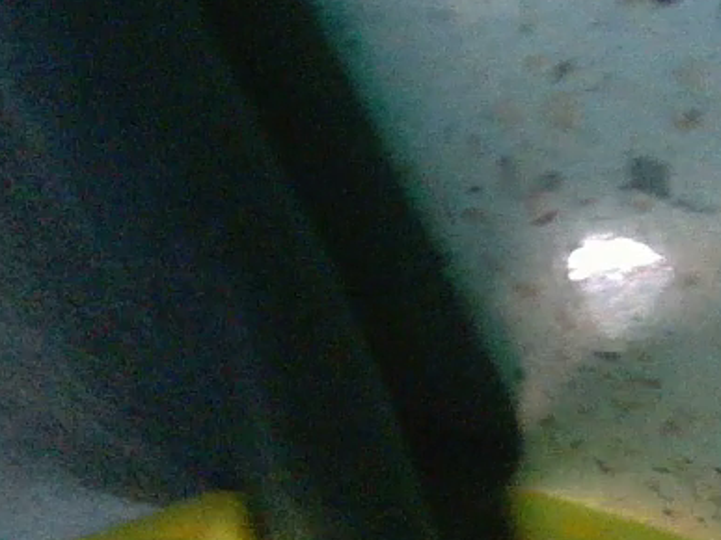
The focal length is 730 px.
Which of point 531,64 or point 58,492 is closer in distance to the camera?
point 531,64

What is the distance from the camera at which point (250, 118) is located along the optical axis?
69 millimetres

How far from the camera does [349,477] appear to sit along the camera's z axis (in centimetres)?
8.0

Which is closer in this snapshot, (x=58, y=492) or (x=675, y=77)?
(x=675, y=77)

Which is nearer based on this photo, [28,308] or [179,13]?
[179,13]

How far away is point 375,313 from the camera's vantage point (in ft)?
0.268

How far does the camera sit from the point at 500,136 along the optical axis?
0.063 m

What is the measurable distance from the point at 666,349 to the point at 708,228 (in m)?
0.014

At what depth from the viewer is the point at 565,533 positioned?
77 millimetres

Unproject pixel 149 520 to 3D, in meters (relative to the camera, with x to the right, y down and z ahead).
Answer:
(-0.023, 0.028, 0.081)

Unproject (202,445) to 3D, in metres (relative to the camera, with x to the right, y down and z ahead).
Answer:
(-0.020, 0.023, 0.095)

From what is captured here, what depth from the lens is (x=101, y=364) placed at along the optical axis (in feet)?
0.309

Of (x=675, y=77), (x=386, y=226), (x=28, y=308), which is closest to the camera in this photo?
(x=675, y=77)

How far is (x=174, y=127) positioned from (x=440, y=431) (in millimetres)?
47

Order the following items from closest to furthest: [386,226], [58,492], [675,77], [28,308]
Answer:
[675,77]
[386,226]
[28,308]
[58,492]

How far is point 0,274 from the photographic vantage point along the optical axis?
94mm

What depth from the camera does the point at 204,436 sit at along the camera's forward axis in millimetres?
93

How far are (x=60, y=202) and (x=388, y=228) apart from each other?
0.036 meters

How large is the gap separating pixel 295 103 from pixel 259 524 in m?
0.056

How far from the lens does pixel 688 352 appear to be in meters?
0.067

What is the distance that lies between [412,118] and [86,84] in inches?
1.20

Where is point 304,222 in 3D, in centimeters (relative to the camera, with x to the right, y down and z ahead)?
(-0.6, -0.5, 7.3)

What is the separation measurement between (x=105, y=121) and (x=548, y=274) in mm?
45
